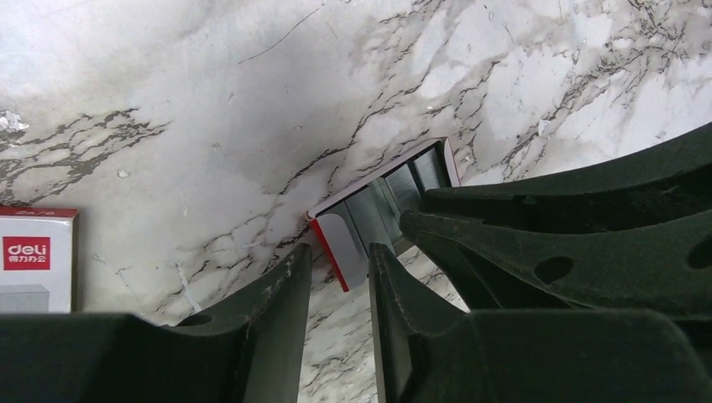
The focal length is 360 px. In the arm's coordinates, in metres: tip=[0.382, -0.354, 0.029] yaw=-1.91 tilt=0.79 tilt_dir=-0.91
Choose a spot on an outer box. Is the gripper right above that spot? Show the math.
Outer box: at (38, 230)
Going straight down, the gripper lands at: (338, 249)
Gap right in the picture ≈ -0.094 m
Gap up in the picture ≈ 0.023 m
Picture right, in the arm's axes = (cos(yaw), sin(yaw)) = (cos(-1.91), sin(-1.91)) = (-0.333, -0.943)
Picture up, in the arm's axes = (-sin(yaw), cos(yaw)) = (0.943, -0.333)
Move = gap right * picture right + gap up * picture up = -0.094 * (-0.333, -0.943) + 0.023 * (0.943, -0.333) = (0.053, 0.081) m
Goal = tip + move = (0.382, -0.354) + (0.053, 0.081) = (0.435, -0.273) m
Length of the move = sqrt(0.053^2 + 0.081^2) = 0.097 m
Lined up (within 0.02 m)? 0.097 >= 0.02, so no
